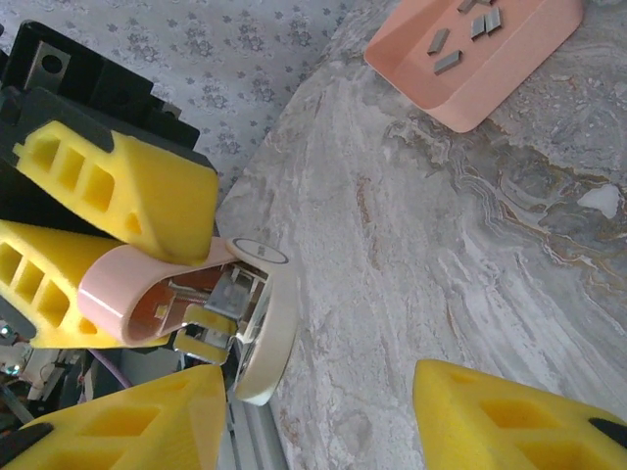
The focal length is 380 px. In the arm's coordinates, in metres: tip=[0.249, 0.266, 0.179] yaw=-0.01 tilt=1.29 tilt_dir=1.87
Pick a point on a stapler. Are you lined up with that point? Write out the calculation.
Stapler: pixel (271, 328)
Spot straight below the gripper: (570, 463)
Offset right in the image ≈ -0.014 m
Offset up in the image ≈ 0.018 m
Image right, in the arm's axes = (cos(yaw), sin(yaw)) = (cos(-0.01), sin(-0.01)) = (1.000, -0.010)
Image up, in the arm's axes = (-sin(yaw), cos(yaw)) = (0.010, 1.000)
Move = offset right × image right + offset up × image up = -0.014 × (1.000, -0.010) + 0.018 × (0.010, 1.000) = (-0.014, 0.018) m
Goal = tip + move = (0.249, 0.266) + (-0.014, 0.018) = (0.235, 0.284) m
Distance to move = √((-0.014)² + 0.018²) = 0.023 m
Lined up (within 0.02 m)? 0.023 ≥ 0.02, so no
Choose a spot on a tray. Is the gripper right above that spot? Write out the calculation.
Tray: pixel (460, 111)
Spot straight below the gripper: (570, 463)
Offset right in the image ≈ 0.032 m (as if seen from straight overhead; perspective puts the point's pixel left of the landing spot)
Offset up in the image ≈ 0.224 m
Image right, in the arm's axes = (cos(yaw), sin(yaw)) = (cos(-0.01), sin(-0.01)) = (1.000, -0.010)
Image up, in the arm's axes = (-sin(yaw), cos(yaw)) = (0.010, 1.000)
Move = offset right × image right + offset up × image up = 0.032 × (1.000, -0.010) + 0.224 × (0.010, 1.000) = (0.034, 0.224) m
Goal = tip + move = (0.249, 0.266) + (0.034, 0.224) = (0.283, 0.490) m
Distance to move = √(0.034² + 0.224²) = 0.227 m
Lined up (within 0.02 m)? 0.227 ≥ 0.02, so no
